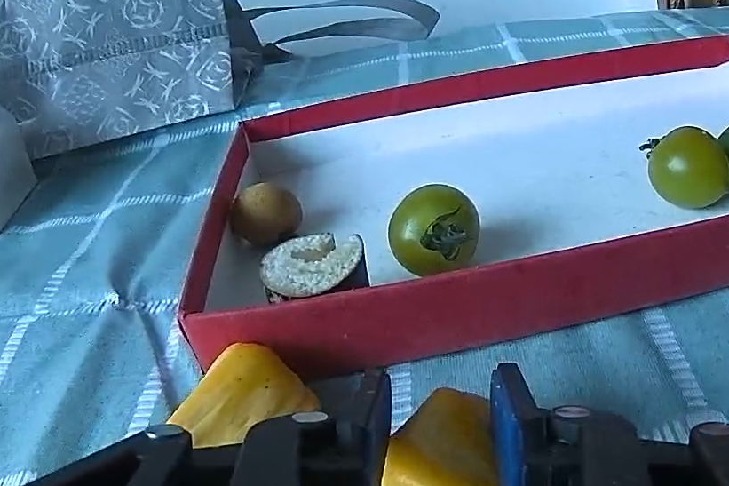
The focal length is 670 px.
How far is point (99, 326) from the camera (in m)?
0.254
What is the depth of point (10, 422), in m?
0.208
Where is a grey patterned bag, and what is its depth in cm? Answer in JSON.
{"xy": [100, 58], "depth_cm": 44.0}
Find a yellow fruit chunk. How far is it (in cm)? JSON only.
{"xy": [440, 466], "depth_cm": 14.9}
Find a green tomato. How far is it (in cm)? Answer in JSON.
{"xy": [436, 222], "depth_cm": 23.3}
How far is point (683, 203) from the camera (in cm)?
26.8
